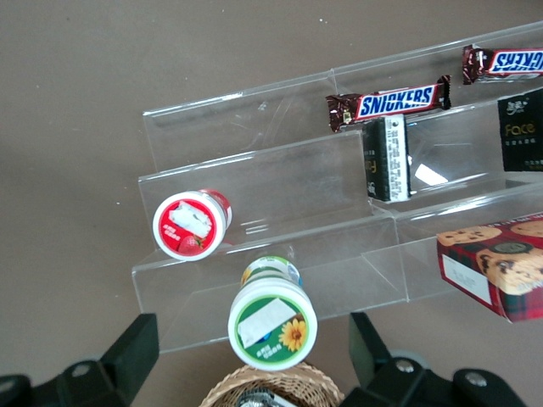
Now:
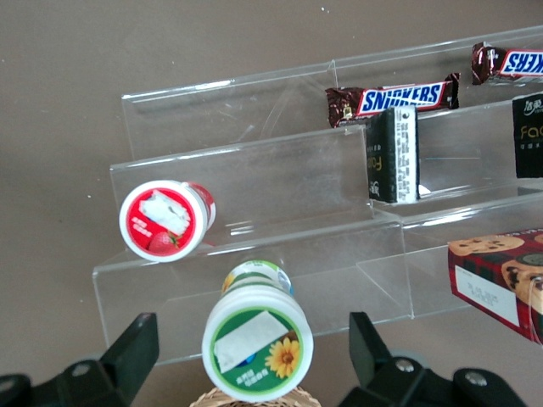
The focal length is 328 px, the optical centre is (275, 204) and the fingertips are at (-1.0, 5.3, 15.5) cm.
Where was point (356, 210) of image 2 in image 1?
[357, 207]
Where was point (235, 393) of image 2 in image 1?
[256, 363]
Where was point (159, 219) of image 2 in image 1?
[185, 225]
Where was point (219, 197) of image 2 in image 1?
[234, 200]
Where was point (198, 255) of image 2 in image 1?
[220, 253]
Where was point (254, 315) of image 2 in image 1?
[268, 301]
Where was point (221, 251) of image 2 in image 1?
[239, 249]
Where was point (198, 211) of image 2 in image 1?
[217, 217]
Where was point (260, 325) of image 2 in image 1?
[273, 309]
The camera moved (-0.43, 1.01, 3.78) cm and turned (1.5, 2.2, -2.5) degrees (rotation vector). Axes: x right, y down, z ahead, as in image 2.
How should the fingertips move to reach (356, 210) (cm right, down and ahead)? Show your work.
Same point in image 1: (357, 207)
Lens distortion: small
With the camera's turn undone = (357, 207) rotated by (-1.5, -2.2, 2.5) degrees = (343, 219)
Shift in x = 343 - 356 = -13 px
Pixels from centre = 343 - 275 = 68 px
Depth = (focal length * move right - pixels from centre * move ahead) / shift = (328 * (-0.43) - 68 * 3.78) / (-13) = (-141.04 - 257.04) / (-13) = -398.08 / (-13) = 30.6 cm
Right of the camera = (x - centre x) * depth / focal length = (356 - 275) * 30.6 / 328 = 7.6 cm
Down from the camera = (y - centre y) * depth / focal length = (210 - 204) * 30.6 / 328 = 0.6 cm
From the fingertips = (right, down, depth) - fingertips = (7.6, 0.6, 30.6) - (-1.0, 5.3, 15.5) = (8.6, -4.7, 15.1) cm
Would closing now pinch that exact spot? no
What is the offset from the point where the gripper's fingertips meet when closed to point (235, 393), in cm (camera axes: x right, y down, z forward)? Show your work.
Same point in image 1: (256, 363)
Lens distortion: small
With the camera's turn undone = (256, 363) rotated by (-1.5, -2.2, 2.5) degrees = (236, 373)
Shift in y = 373 - 393 = -20 px
Pixels from centre = 373 - 204 = 169 px
Depth = (focal length * move down - pixels from centre * move ahead) / shift = (328 * 1.01 - 169 * 3.78) / (-20) = (331.28 - 638.82) / (-20) = -307.54 / (-20) = 15.4 cm
Right of the camera = (x - centre x) * depth / focal length = (235 - 275) * 15.4 / 328 = -1.9 cm
Down from the camera = (y - centre y) * depth / focal length = (393 - 204) * 15.4 / 328 = 8.9 cm
From the fingertips = (right, down, depth) - fingertips = (-1.9, 8.9, 15.4) - (-1.0, 5.3, 15.5) = (-0.9, 3.6, -0.1) cm
Would closing now pinch that exact spot? no
